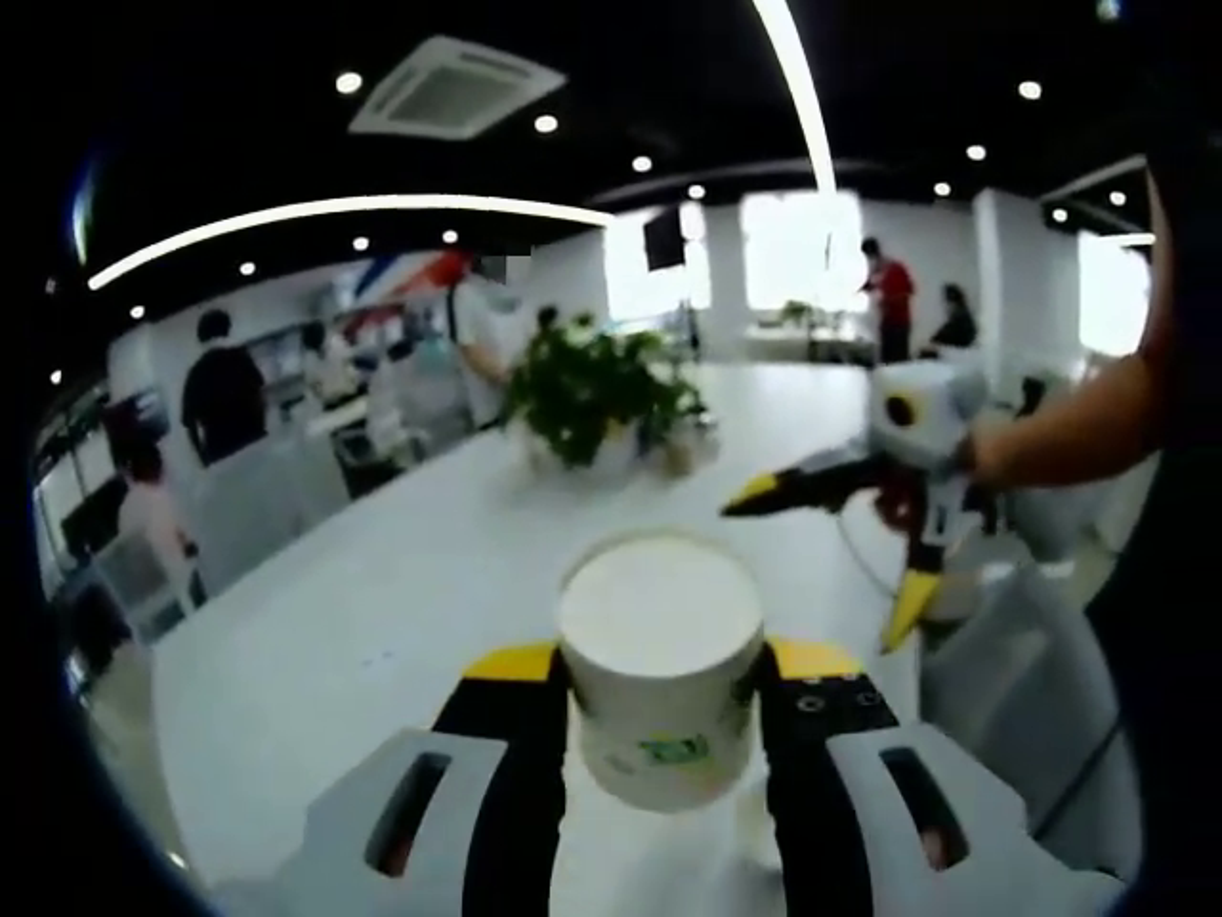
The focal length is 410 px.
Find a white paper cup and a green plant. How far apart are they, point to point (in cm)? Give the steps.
White paper cup: at (659, 606), depth ≈ 9.1 cm
Green plant: at (587, 383), depth ≈ 68.2 cm
Difference in the image plane ≈ 21.2 cm
Depth difference = 68.2 - 9.1 = 59.1 cm
Total distance = sqrt(difference in the image plane^2 + depth difference^2) = sqrt(21.2^2 + 59.1^2) = 62.8 cm
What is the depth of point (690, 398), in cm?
80.0
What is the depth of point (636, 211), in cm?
491.0
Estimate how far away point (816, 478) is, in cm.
28.0
